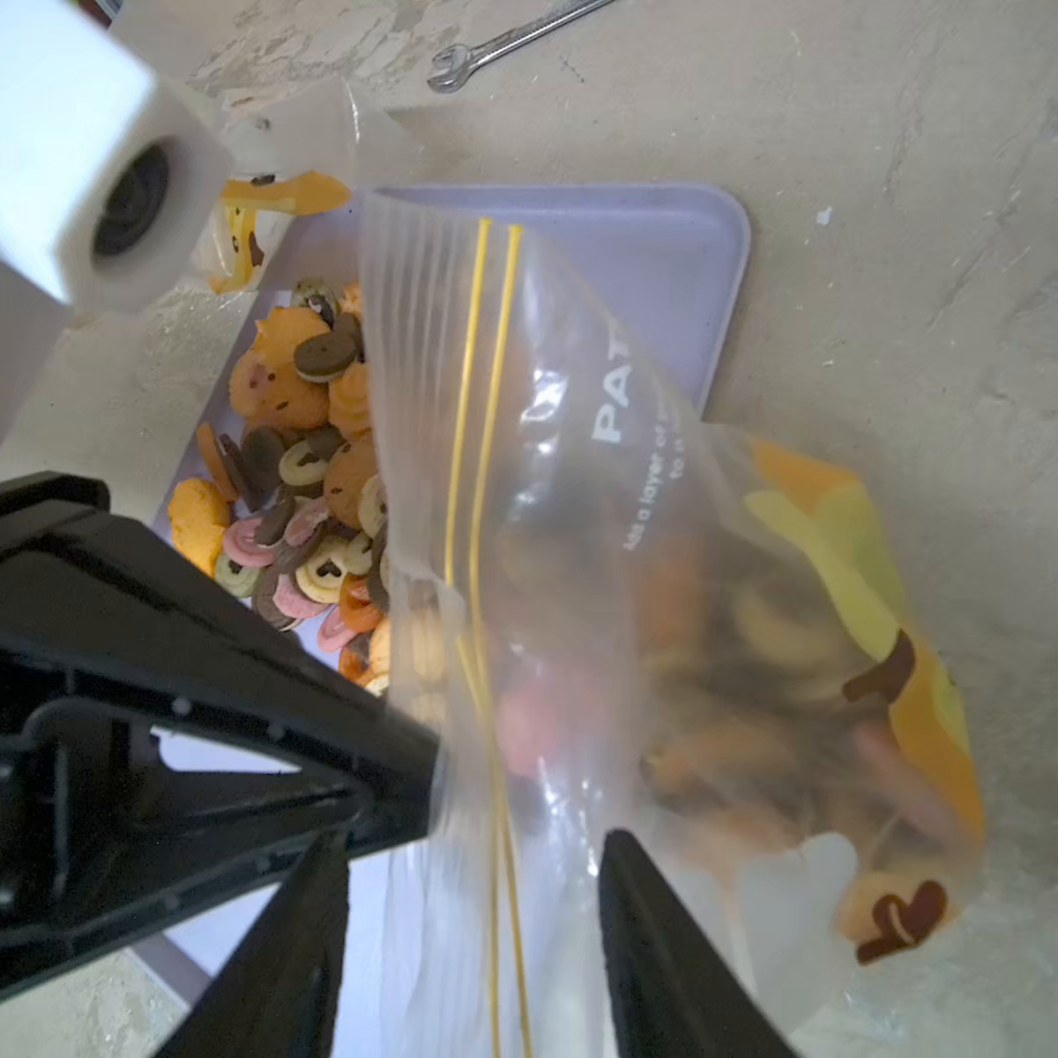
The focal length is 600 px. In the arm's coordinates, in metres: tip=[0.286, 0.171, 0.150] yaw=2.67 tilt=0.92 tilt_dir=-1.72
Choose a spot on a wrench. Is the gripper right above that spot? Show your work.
Wrench: at (457, 60)
Going straight down, the gripper lands at: (615, 825)
Offset right in the picture ~ -0.062 m
Offset up in the picture ~ 0.406 m
Picture right, in the arm's axes = (cos(yaw), sin(yaw)) = (cos(2.67), sin(2.67)) = (-0.891, 0.454)
Picture up, in the arm's axes = (-sin(yaw), cos(yaw)) = (-0.454, -0.891)
Move = offset right * picture right + offset up * picture up = -0.062 * (-0.891, 0.454) + 0.406 * (-0.454, -0.891) = (-0.129, -0.390) m
New position = tip + move = (0.286, 0.171) + (-0.129, -0.390) = (0.157, -0.219) m
Distance to move = sqrt((-0.129)**2 + (-0.390)**2) = 0.411 m
Lined up (within 0.02 m)? 0.411 >= 0.02, so no
